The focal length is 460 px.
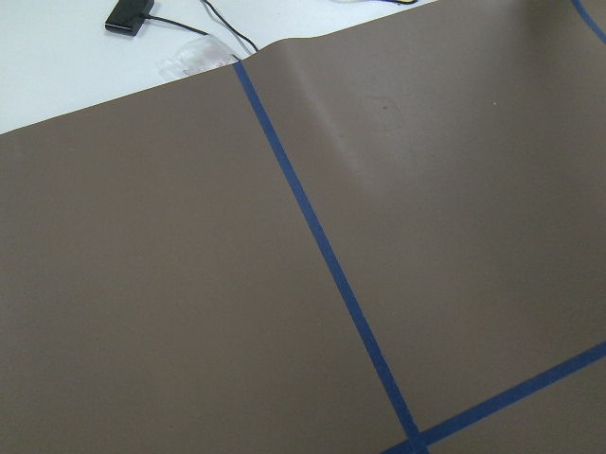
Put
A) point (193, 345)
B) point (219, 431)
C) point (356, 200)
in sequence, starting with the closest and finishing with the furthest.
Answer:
point (219, 431) < point (193, 345) < point (356, 200)

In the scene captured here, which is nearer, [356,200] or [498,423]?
[498,423]

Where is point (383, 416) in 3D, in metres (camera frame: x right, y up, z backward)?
(0.031, -0.146, -0.356)

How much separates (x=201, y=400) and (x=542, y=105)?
43.9 cm

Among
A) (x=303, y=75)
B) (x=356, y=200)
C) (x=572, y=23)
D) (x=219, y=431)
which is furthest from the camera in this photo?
(x=572, y=23)

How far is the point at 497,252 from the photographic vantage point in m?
0.418

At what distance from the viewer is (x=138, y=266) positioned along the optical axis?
0.405 m

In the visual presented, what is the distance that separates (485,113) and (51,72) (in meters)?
0.566

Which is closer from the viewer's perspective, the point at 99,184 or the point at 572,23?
the point at 99,184

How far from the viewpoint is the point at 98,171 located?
445mm

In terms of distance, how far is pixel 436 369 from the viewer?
373 mm

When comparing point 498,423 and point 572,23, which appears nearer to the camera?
point 498,423

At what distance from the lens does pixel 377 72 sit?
0.507m

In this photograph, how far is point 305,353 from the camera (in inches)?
14.79

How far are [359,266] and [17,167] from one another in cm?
34.4

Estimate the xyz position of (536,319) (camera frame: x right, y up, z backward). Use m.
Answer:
(0.164, -0.079, -0.393)

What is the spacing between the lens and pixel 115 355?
0.372m

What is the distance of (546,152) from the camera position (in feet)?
1.534

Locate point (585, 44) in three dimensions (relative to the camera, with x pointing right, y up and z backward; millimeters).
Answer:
(282, 212, -536)

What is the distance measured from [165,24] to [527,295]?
608 millimetres

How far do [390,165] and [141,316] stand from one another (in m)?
0.263

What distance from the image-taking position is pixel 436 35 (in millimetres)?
534

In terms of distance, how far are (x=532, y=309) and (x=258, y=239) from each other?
0.246m
